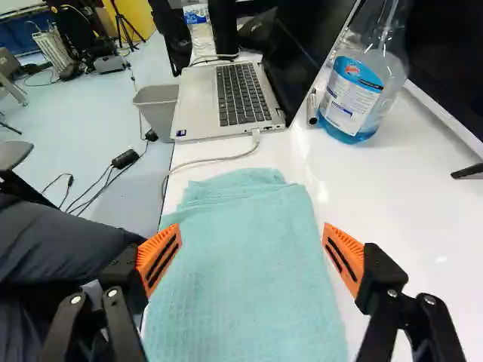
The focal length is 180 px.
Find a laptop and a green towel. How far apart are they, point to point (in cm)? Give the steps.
Laptop: at (237, 97), depth ≈ 40.6 cm
Green towel: at (244, 293), depth ≈ 19.2 cm
Offset across the image ≈ 31.8 cm
Depth offset = 40.6 - 19.2 = 21.4 cm
Distance = sqrt(offset across the image^2 + depth offset^2) = sqrt(31.8^2 + 21.4^2) = 38.3 cm
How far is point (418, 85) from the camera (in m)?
0.348
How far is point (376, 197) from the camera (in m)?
0.255
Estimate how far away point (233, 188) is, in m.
0.273
